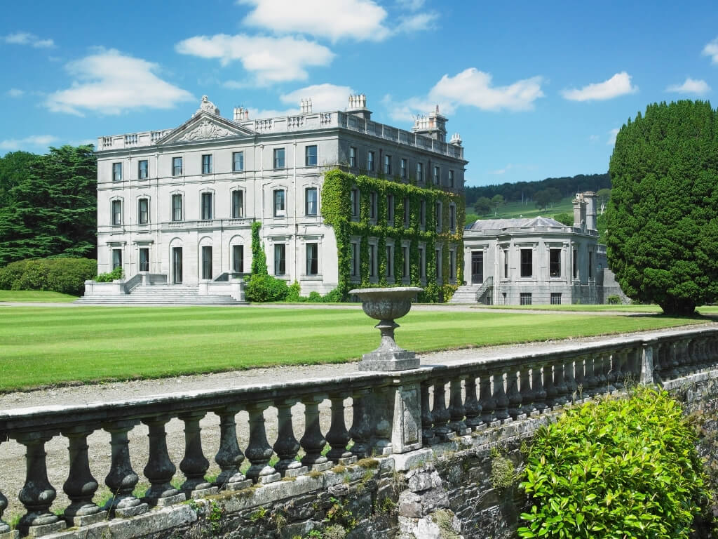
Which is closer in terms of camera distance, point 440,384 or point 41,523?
point 41,523

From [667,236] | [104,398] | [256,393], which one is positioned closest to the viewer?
[256,393]

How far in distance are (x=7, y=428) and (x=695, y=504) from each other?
28.4 ft

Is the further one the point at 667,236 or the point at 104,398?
the point at 667,236

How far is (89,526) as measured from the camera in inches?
198

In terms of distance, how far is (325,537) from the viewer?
21.4 ft

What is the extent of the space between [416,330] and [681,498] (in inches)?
544

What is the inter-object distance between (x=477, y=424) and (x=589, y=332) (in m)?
15.0

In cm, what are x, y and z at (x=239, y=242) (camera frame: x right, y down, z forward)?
(-892, -201, 5988)

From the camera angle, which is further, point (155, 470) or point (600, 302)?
point (600, 302)

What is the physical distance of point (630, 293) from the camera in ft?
116

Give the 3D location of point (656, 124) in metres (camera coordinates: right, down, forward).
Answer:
(12.76, -6.21, 34.41)

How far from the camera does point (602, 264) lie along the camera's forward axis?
73750 mm

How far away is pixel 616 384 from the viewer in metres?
11.6

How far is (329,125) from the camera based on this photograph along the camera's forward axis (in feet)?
186

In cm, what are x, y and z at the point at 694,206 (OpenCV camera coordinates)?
(1395, -261, 3338)

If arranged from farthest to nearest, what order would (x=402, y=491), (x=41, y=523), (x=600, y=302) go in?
(x=600, y=302)
(x=402, y=491)
(x=41, y=523)

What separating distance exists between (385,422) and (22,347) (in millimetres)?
11943

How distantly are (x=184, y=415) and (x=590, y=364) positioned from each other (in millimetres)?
6864

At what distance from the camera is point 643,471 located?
844 cm

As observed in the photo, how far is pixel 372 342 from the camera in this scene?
17984mm

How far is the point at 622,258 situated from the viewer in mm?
35406

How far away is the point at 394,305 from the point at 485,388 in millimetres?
1924
